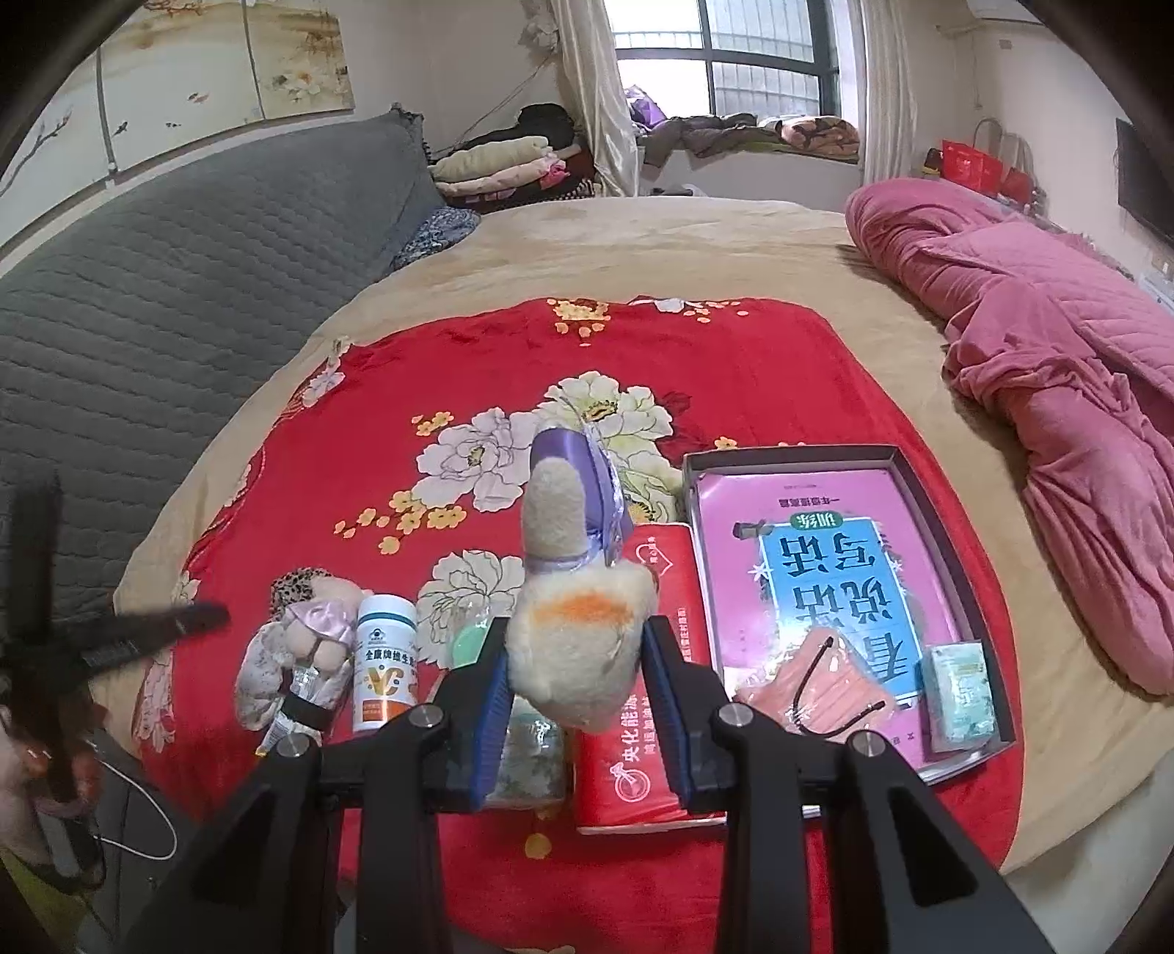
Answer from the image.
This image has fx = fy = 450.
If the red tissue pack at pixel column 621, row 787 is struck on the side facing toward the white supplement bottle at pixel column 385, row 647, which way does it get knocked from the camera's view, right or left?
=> right
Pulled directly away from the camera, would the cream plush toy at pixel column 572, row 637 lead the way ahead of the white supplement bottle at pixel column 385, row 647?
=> no
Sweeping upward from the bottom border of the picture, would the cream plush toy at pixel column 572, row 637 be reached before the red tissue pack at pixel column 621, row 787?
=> no
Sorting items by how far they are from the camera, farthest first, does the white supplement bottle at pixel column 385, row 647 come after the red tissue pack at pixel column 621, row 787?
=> no
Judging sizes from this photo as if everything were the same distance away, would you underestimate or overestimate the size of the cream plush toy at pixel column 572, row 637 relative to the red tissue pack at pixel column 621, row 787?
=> overestimate
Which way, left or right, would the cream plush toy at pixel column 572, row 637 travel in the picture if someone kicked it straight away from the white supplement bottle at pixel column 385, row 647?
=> right
